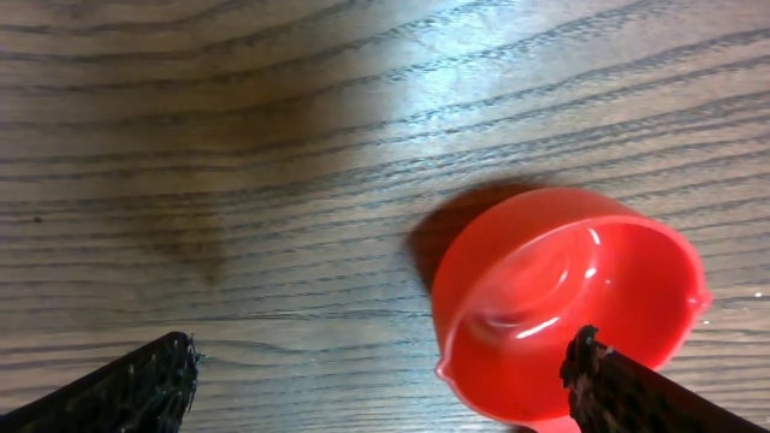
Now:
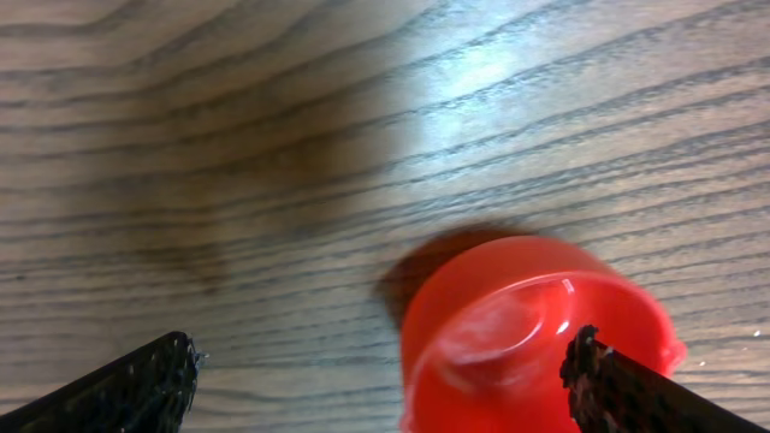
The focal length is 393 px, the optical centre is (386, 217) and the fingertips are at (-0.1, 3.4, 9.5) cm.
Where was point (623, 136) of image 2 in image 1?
[656, 95]
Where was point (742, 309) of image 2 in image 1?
[748, 271]
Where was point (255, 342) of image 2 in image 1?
[279, 293]
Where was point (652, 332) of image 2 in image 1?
[681, 279]
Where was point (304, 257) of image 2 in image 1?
[334, 207]
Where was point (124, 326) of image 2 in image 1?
[146, 273]
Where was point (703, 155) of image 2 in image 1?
[728, 118]
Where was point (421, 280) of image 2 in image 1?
[451, 234]
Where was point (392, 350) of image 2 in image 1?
[416, 304]
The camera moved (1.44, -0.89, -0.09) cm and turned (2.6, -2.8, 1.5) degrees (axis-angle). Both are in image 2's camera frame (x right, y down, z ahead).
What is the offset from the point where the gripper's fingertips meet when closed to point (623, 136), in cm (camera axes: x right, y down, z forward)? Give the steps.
Match in image 1: (656, 95)
Lens distortion: small
Without the rotation = (656, 95) rotated by (-2.6, 2.8, -1.5) degrees = (678, 103)
Parallax in x = 678 - 623 = 55 px
Pixels from centre = 678 - 386 = 292 px
Depth = (focal length · move right - pixels from centre · move ahead) / parallax = (393 · 1.44 - 292 · (-0.09)) / 55 = (565.92 - (-26.28)) / 55 = 592.2 / 55 = 10.8 cm
Right of the camera = (x - centre x) · depth / focal length = (623 - 386) · 10.8 / 393 = 6.5 cm
Down from the camera = (y - centre y) · depth / focal length = (136 - 217) · 10.8 / 393 = -2.2 cm
Offset = (right, down, depth) - fingertips = (6.5, -2.2, 10.8) - (-0.1, 3.4, 9.5) = (6.6, -5.6, 1.3) cm
Between the fingers? no
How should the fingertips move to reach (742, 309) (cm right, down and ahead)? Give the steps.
Match in image 1: (748, 271)
Lens distortion: small
Without the rotation = (748, 271) rotated by (-2.6, 2.8, -1.5) degrees = (790, 282)
Parallax in x = 790 - 742 = 48 px
Pixels from centre = 790 - 386 = 404 px
Depth = (focal length · move right - pixels from centre · move ahead) / parallax = (393 · 1.44 - 404 · (-0.09)) / 48 = (565.92 - (-36.36)) / 48 = 602.28 / 48 = 12.5 cm
Right of the camera ≈ 11.5 cm
Down from the camera ≈ 3.0 cm
Offset = (right, down, depth) - fingertips = (11.5, 3.0, 12.5) - (-0.1, 3.4, 9.5) = (11.6, -0.4, 3.0) cm
Between the fingers? no
